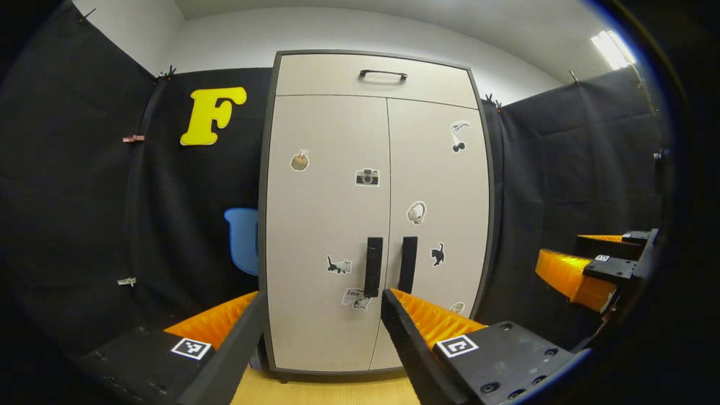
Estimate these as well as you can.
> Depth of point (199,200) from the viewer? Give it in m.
0.763 m
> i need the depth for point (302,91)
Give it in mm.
462 mm
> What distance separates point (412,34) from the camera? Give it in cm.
126.3 cm
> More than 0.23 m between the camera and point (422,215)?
yes
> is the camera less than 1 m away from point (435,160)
yes
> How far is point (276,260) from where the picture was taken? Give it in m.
0.447 m
